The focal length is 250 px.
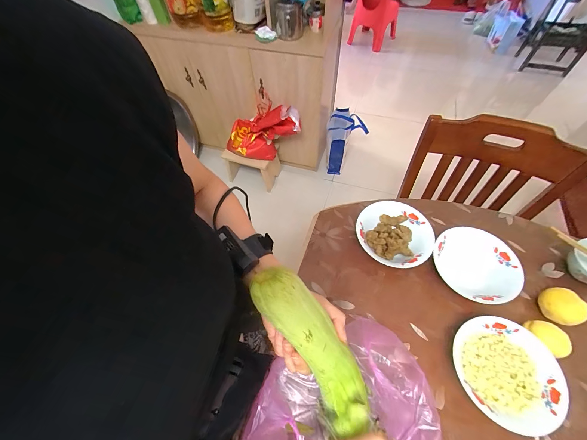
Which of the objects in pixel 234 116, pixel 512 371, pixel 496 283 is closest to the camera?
pixel 512 371

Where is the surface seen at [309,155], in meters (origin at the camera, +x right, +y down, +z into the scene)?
(0.108, -0.447, 1.743)

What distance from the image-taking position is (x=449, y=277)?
21.54 inches

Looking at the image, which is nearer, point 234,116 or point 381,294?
point 381,294

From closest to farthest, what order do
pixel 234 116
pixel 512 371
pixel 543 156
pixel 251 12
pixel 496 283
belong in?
pixel 512 371
pixel 496 283
pixel 543 156
pixel 251 12
pixel 234 116

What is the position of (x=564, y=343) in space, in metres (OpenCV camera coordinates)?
(0.480, 0.218, 0.443)

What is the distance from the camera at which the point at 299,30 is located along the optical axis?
126.0 centimetres

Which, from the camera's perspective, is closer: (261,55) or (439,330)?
(439,330)

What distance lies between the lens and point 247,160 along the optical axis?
1.611 metres

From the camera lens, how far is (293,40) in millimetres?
1260

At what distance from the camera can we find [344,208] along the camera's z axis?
2.255 feet

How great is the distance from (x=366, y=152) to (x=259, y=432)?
2.026 metres

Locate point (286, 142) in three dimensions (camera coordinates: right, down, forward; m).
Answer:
(-0.048, -0.536, 1.720)

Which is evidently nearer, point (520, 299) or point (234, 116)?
point (520, 299)

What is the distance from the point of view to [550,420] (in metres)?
0.394

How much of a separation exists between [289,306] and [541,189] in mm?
833

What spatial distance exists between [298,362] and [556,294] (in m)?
0.553

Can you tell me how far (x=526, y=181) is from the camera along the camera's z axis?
698mm

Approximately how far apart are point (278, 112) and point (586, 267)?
4.282ft

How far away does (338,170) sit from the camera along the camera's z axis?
1.750 metres

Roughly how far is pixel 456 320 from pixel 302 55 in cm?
128.7

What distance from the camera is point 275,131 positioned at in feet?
4.807

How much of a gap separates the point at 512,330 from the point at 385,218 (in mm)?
318
